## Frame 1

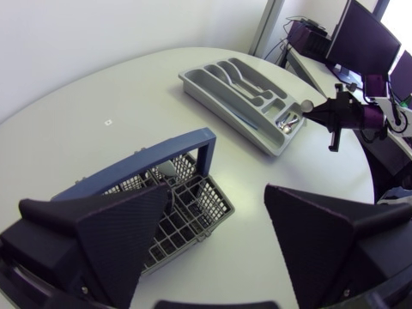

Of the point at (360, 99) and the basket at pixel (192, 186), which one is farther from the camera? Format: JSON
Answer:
{"answer": "point at (360, 99)"}
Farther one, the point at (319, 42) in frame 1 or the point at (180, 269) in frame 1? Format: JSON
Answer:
{"answer": "point at (319, 42) in frame 1"}
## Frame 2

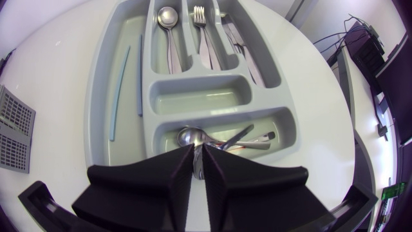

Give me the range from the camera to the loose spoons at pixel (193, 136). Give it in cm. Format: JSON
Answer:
{"answer_cm": 16.6}
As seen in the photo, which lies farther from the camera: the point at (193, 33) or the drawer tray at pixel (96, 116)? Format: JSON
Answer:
{"answer": "point at (193, 33)"}
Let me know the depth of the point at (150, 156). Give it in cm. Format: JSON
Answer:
{"answer_cm": 14.0}
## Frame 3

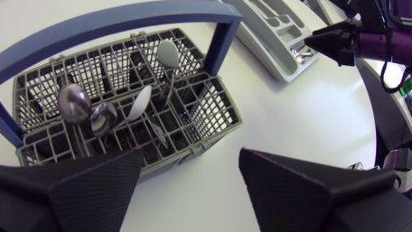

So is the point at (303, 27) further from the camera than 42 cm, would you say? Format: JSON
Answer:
{"answer": true}
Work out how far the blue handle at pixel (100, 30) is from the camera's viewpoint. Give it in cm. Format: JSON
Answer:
{"answer_cm": 9.5}
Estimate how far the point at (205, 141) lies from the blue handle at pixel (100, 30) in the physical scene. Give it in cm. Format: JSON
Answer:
{"answer_cm": 13.2}
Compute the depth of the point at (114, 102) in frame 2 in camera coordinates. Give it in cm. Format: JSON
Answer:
{"answer_cm": 19.1}
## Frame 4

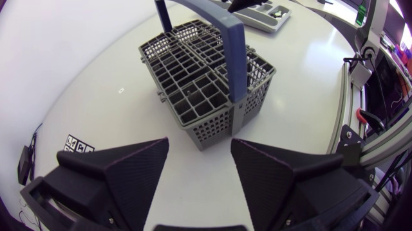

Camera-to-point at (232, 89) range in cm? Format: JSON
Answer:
{"answer_cm": 14.8}
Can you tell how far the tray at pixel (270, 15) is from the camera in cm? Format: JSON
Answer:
{"answer_cm": 44.9}
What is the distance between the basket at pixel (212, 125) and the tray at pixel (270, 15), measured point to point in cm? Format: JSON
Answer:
{"answer_cm": 53.0}
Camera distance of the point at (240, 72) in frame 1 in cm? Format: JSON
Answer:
{"answer_cm": 68.7}
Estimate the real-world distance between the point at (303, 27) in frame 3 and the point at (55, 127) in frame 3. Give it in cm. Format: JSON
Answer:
{"answer_cm": 64.7}
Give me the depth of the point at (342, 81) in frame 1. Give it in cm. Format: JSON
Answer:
{"answer_cm": 99.8}
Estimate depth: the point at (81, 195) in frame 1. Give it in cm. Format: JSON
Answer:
{"answer_cm": 13.0}
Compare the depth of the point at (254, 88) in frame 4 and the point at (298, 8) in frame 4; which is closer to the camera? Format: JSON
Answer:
{"answer": "point at (254, 88) in frame 4"}
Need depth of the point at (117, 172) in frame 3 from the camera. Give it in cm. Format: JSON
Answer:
{"answer_cm": 7.6}
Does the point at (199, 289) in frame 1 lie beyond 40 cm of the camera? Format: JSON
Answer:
{"answer": false}
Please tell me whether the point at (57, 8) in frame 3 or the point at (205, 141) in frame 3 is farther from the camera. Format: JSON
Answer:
{"answer": "point at (57, 8) in frame 3"}
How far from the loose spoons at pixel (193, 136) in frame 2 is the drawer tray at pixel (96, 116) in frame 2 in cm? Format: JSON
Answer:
{"answer_cm": 13.1}
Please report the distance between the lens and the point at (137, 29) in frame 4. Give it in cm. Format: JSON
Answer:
{"answer_cm": 60.5}
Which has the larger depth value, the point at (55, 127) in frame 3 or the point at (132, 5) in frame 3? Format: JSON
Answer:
{"answer": "point at (55, 127) in frame 3"}
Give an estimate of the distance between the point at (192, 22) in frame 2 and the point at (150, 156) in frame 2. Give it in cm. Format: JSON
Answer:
{"answer_cm": 27.4}
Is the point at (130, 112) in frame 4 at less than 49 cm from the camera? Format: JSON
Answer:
{"answer": true}
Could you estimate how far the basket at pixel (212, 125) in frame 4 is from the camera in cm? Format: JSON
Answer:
{"answer_cm": 18.9}
